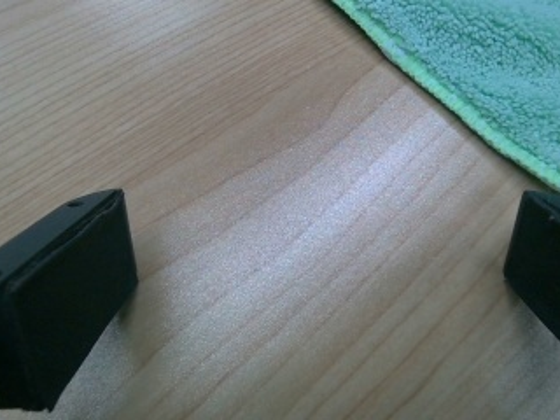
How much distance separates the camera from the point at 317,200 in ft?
0.341

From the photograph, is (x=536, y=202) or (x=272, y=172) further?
(x=272, y=172)

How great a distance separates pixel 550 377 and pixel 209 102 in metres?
0.116

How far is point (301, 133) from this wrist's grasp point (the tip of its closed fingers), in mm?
26

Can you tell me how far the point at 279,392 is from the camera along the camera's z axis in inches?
3.38

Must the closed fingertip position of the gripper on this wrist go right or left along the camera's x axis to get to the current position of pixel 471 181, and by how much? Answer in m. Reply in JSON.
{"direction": "right", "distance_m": 0.040}

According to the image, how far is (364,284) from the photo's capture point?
0.095m

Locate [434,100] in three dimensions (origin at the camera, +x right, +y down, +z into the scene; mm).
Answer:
(48, -34, 116)

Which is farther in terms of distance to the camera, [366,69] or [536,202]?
[366,69]

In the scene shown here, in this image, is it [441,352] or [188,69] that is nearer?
[441,352]

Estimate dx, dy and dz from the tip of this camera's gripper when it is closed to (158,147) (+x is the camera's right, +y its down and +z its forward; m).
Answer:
(-0.050, -0.020, 0.000)

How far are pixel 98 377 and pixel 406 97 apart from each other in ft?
0.370

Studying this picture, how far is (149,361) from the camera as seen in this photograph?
0.089 metres

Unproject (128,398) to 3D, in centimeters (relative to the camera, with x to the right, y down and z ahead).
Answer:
(-3.4, 4.2, 8.6)

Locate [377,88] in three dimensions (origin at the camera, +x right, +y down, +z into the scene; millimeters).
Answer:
(31, -38, 118)

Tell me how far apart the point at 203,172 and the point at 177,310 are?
0.038m

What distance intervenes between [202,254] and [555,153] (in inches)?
4.04

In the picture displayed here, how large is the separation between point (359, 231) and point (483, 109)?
0.055 meters

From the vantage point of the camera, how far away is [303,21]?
130 mm

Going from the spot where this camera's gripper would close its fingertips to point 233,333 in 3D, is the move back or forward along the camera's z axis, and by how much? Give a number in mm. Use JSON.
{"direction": "back", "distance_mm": 20}

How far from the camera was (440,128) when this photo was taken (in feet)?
0.367

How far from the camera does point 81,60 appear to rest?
0.409ft

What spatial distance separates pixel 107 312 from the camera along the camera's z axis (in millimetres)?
75

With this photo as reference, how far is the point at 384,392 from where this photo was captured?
0.085 metres

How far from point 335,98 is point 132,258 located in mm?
74
